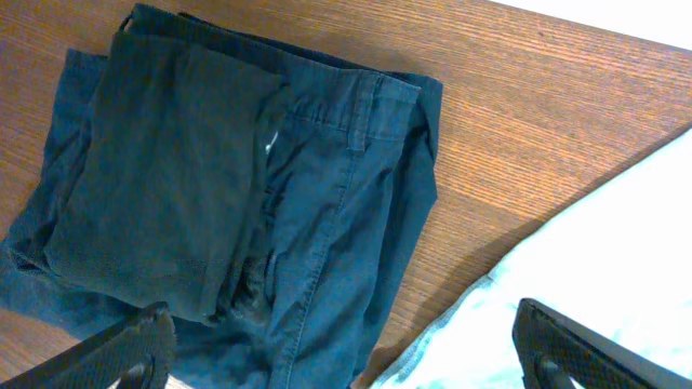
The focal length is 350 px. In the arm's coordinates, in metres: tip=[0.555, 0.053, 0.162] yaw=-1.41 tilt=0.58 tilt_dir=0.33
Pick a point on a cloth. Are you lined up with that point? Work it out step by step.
Cloth: at (601, 265)
Going straight down, the gripper lands at: (369, 272)
Gap right in the picture ≈ 0.157 m
Gap up in the picture ≈ 0.004 m
Picture right, in the arm's axes = (cos(yaw), sin(yaw)) = (cos(-1.41), sin(-1.41)) = (0.160, -0.987)
Picture up, in the arm's axes = (-sin(yaw), cos(yaw)) = (0.987, 0.160)
Move = gap right * picture right + gap up * picture up = 0.157 * (0.160, -0.987) + 0.004 * (0.987, 0.160) = (0.029, -0.154) m
Goal = tip + move = (0.555, 0.053) + (0.029, -0.154) = (0.584, -0.101) m
Length of the move = sqrt(0.029^2 + (-0.154)^2) = 0.157 m
Lined up (within 0.02 m)? 0.157 >= 0.02, so no
